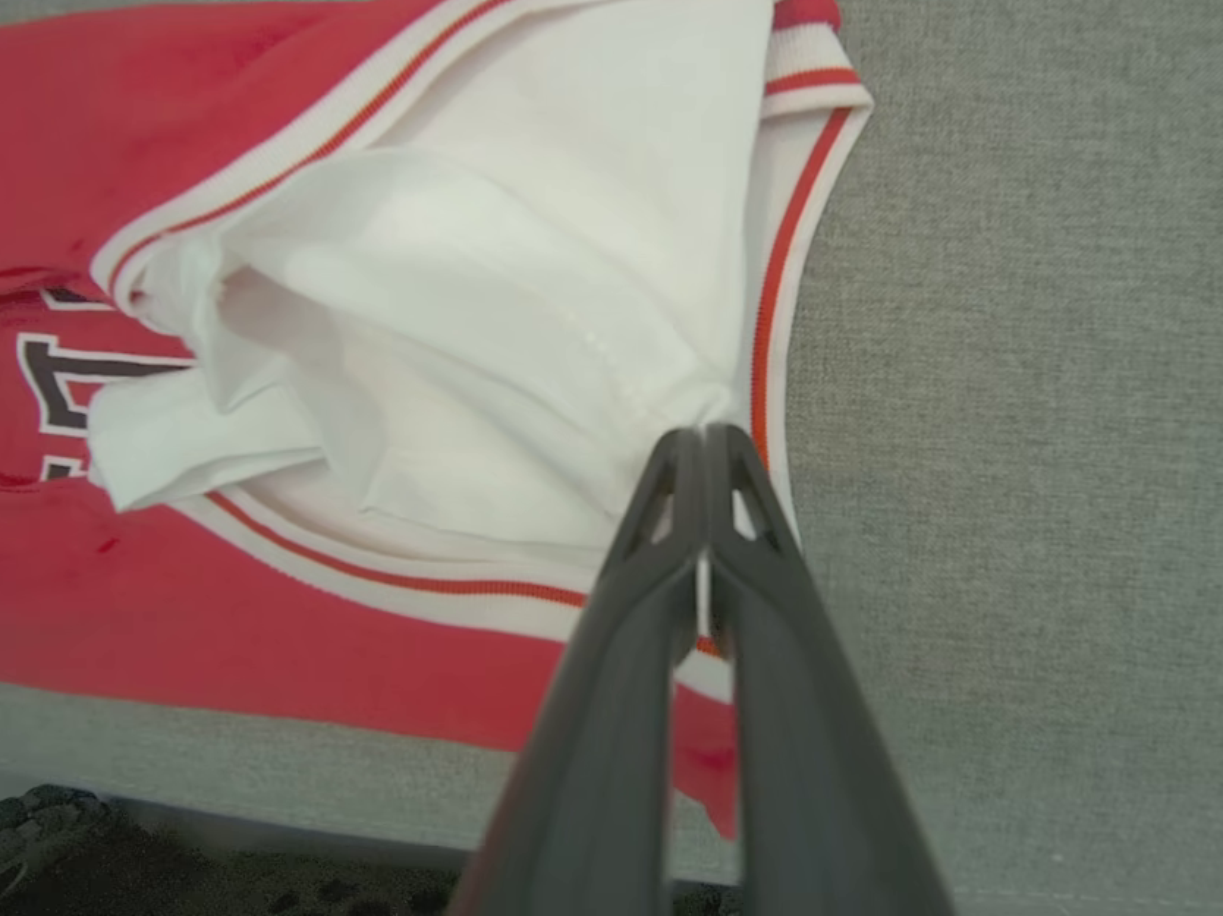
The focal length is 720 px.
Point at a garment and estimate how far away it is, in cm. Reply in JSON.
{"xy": [31, 192], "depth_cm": 16.9}
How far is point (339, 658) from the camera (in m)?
0.170
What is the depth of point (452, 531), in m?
0.154
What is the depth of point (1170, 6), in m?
0.161
